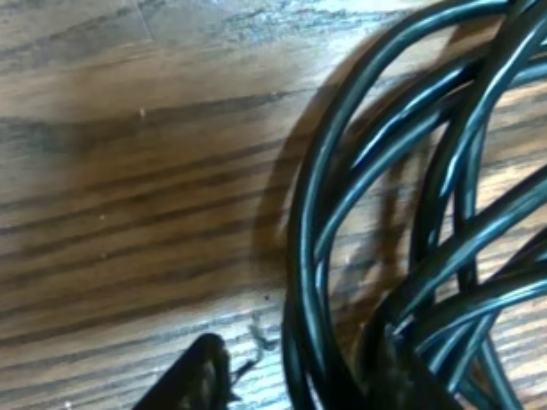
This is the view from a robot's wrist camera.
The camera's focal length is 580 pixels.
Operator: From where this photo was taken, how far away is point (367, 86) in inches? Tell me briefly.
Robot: 4.2 in.
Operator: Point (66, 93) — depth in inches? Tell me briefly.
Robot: Roughly 4.1 in.
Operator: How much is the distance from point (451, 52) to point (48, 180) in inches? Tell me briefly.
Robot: About 3.1 in.
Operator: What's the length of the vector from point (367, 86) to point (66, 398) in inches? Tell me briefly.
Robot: ~3.3 in
